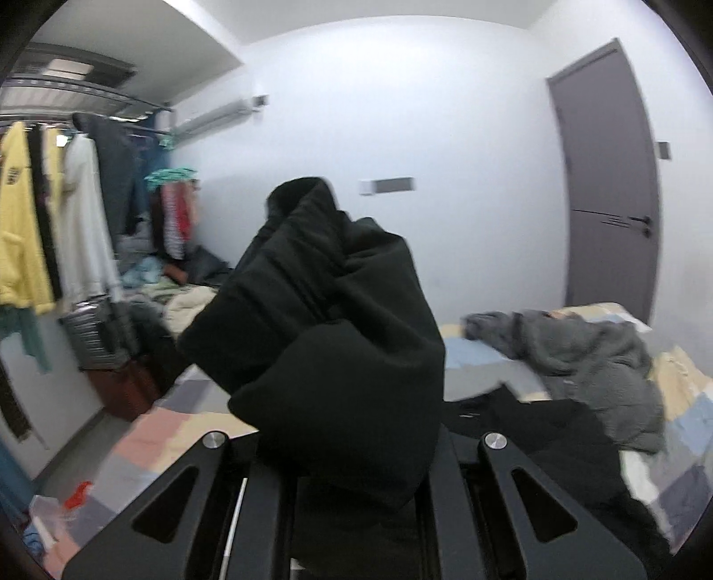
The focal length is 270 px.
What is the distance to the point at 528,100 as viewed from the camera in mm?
1330

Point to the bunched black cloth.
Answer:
(330, 321)

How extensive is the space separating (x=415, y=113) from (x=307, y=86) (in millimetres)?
763

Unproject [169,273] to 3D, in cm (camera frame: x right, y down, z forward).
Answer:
(-124.7, -14.2, 155.3)

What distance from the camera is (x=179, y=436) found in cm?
52.0

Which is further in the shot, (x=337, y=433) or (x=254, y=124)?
(x=254, y=124)

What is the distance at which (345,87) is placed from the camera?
1459mm

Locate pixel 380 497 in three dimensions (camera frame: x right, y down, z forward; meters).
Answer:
(0.007, 0.057, 0.061)

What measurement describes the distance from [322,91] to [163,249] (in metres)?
1.467

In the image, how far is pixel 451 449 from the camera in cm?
6.9

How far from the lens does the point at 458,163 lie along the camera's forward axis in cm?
156.3

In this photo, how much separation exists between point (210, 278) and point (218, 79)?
1.578 meters

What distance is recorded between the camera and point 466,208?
1.650 m

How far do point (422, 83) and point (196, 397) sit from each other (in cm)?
209.2

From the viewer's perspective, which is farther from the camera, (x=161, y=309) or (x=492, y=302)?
(x=492, y=302)

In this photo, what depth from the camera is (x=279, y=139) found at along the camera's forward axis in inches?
62.91

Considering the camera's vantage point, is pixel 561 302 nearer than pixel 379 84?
No

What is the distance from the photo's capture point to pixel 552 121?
1348 millimetres
